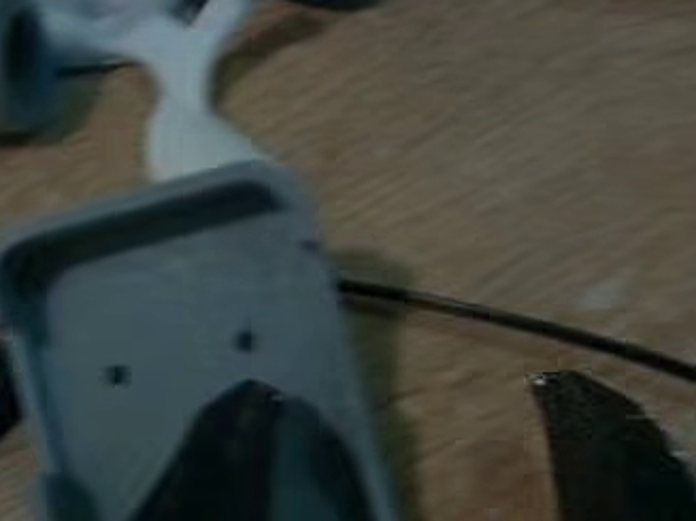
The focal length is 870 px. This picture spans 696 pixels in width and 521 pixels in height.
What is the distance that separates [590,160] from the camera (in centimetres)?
15.1

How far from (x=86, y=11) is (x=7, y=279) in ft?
0.29

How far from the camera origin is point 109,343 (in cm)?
11.9

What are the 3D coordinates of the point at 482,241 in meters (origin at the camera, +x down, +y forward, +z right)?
(-0.003, 0.145, 0.022)

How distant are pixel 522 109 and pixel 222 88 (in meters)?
0.06

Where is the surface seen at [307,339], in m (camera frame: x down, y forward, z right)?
(0.010, 0.115, -0.005)

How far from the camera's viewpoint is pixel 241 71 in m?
0.18

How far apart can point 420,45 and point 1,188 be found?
0.09m

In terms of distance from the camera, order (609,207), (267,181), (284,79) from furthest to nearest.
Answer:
(284,79) > (609,207) > (267,181)

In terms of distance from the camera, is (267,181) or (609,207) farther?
(609,207)

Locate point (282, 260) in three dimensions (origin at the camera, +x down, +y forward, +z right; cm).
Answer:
(0.0, 11.8, -0.9)

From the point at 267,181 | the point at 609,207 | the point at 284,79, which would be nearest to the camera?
the point at 267,181

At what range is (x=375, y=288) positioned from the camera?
0.14 metres

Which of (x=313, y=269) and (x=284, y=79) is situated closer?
(x=313, y=269)

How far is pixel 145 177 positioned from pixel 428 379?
72mm

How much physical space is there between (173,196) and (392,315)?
0.04 meters

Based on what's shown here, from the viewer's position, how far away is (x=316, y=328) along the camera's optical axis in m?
0.12

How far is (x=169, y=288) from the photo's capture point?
11.9cm

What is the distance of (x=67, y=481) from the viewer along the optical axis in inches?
4.54

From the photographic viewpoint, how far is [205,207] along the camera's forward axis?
119 mm

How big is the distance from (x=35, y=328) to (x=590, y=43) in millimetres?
114

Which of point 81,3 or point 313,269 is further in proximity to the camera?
point 81,3

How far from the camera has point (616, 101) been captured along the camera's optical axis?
158 millimetres
